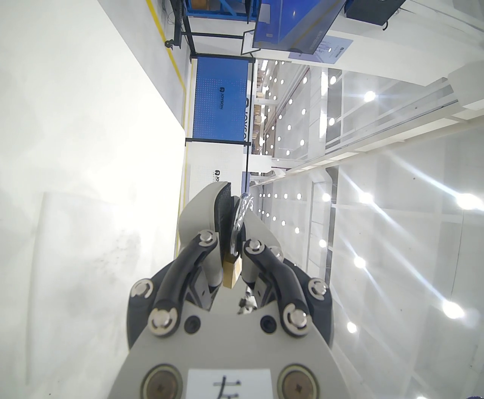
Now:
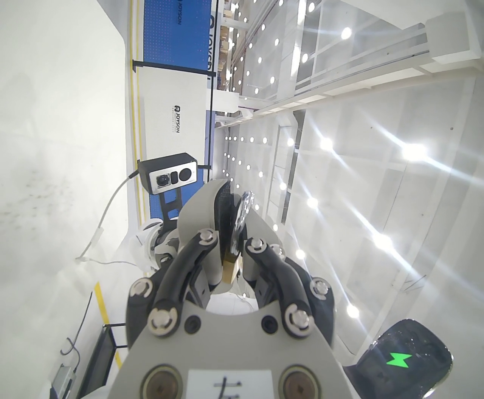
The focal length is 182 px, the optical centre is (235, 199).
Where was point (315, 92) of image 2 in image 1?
[345, 149]
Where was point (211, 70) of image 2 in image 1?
[247, 140]
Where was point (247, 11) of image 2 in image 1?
[275, 90]
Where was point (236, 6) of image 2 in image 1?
[266, 88]
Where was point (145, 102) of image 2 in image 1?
[191, 168]
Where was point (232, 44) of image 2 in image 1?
[264, 117]
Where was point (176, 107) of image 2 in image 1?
[216, 171]
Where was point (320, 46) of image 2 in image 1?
[345, 110]
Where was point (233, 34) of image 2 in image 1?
[265, 110]
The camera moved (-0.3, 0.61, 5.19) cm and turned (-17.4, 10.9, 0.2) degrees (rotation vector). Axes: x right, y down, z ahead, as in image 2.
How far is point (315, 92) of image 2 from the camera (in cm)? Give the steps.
Match in image 1: (345, 149)
Lens distortion: small
Corrected for the turn = (345, 149) rotated by (17.4, -10.9, -0.2) degrees = (313, 90)
Parallax in x = 313 - 315 = -2 px, too small to triangulate
Depth by eye: about 454.4 cm
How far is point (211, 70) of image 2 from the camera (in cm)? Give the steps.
Match in image 1: (247, 140)
Lens distortion: small
Corrected for the turn = (247, 140) rotated by (17.4, -10.9, -0.2) degrees = (211, 69)
Parallax in y = 69 - 70 = -1 px, too small to triangulate
Depth by eye: about 284.9 cm
